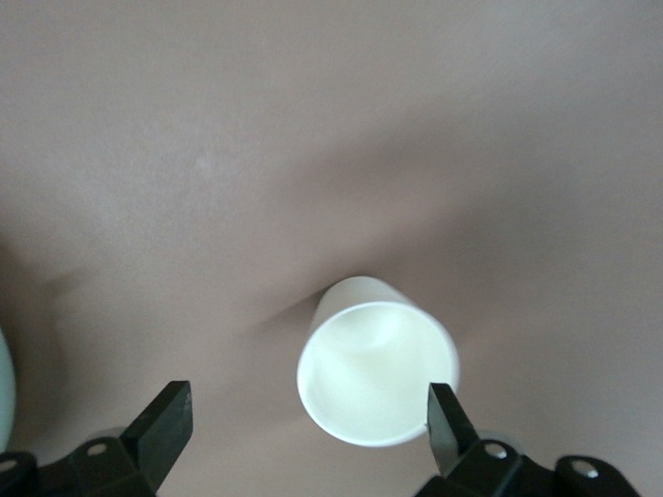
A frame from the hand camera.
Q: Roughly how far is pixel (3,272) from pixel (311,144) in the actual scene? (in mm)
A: That's roughly 214 mm.
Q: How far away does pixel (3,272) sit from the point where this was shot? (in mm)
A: It's about 256 mm away.
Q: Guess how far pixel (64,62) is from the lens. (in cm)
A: I'd estimate 23.3 cm.
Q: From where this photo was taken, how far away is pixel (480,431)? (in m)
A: 0.298 m or so.
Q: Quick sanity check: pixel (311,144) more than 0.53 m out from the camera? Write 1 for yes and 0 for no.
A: 0
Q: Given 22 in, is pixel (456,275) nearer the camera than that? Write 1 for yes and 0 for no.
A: 1
